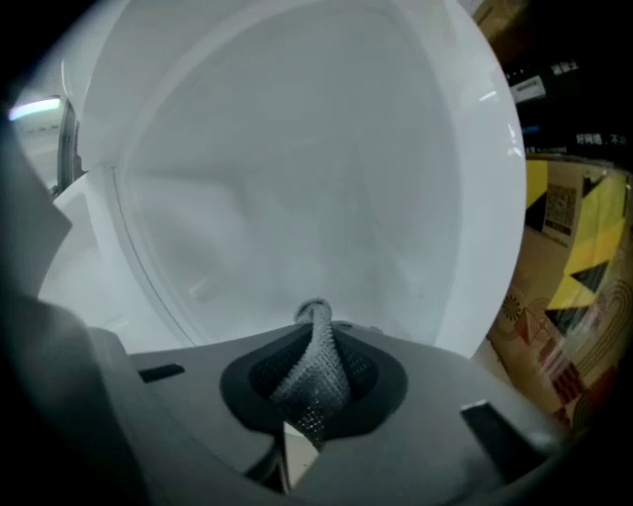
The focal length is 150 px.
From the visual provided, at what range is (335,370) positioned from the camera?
74 millimetres

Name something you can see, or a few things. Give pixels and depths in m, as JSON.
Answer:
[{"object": "knitted grey cloth", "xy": [316, 371], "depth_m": 0.072}]

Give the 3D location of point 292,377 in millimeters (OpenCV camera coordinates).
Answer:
(-14, 72, 70)

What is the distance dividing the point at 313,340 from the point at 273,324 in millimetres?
160

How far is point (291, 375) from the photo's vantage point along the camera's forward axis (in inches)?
2.78

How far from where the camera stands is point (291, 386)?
0.212ft

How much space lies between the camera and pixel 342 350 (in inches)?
3.05

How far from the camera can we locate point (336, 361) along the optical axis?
7.9cm

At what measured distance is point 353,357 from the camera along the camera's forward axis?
0.222 feet

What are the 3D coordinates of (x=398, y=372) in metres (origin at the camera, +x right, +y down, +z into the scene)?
(0.031, 0.047, 0.045)

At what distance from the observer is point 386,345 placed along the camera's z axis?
2.56 inches

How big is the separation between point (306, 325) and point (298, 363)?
0.080ft

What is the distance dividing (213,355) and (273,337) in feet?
0.106

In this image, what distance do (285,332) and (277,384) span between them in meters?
0.030

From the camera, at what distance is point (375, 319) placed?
223mm

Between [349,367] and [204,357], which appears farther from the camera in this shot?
[349,367]

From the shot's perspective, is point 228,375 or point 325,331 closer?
point 228,375
